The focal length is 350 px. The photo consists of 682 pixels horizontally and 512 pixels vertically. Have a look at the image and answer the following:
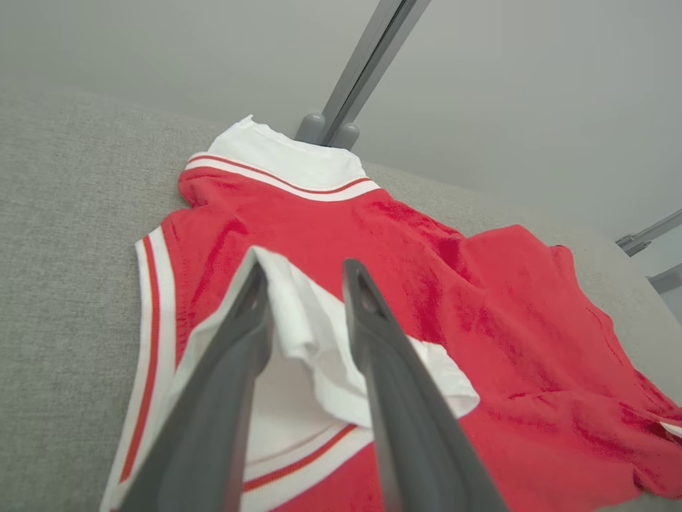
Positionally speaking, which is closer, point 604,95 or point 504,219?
point 504,219

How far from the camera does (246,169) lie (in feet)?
0.794

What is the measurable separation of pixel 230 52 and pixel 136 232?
39.1cm

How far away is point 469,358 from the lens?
23.1 centimetres

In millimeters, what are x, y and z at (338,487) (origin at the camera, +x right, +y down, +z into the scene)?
(-1, 98, 148)

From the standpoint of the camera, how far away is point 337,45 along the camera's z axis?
0.481 metres

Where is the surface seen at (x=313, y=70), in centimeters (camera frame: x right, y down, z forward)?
(-4.1, -27.7, 50.5)

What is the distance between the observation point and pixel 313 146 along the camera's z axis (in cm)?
31.4

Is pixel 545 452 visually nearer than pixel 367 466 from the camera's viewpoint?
No

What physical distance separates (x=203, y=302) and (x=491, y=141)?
2.204 ft

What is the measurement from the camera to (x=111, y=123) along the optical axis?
0.735 feet

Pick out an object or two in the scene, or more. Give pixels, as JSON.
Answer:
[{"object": "white sleeve", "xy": [310, 334]}]

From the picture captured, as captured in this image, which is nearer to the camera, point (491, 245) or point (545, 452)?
point (545, 452)

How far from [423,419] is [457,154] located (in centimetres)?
71.1

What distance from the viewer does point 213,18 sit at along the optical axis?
42.2 centimetres

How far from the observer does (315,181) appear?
0.280 meters

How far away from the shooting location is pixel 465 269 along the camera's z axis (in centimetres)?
27.0

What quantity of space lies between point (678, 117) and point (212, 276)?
3.109 ft
